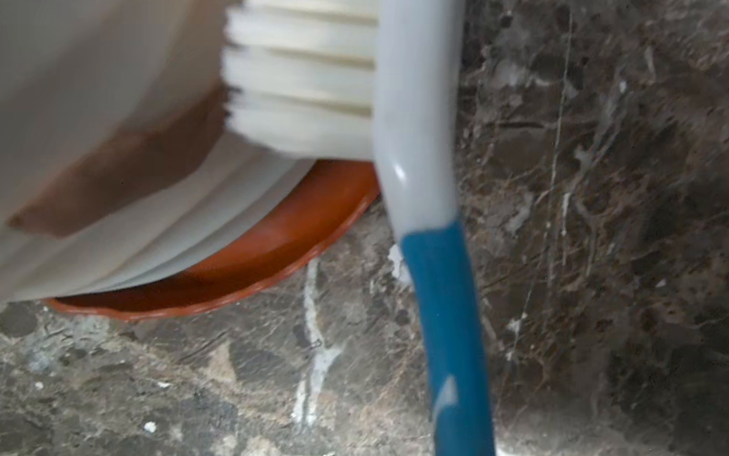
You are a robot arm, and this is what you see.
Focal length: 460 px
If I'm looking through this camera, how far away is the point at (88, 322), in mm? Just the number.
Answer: 203
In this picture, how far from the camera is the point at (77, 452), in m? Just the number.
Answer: 0.202
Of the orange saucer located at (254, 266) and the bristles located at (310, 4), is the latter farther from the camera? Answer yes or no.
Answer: No
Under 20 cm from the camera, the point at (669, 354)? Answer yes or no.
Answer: Yes
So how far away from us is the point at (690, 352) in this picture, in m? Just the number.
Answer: 0.142
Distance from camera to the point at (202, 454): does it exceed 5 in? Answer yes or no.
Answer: Yes
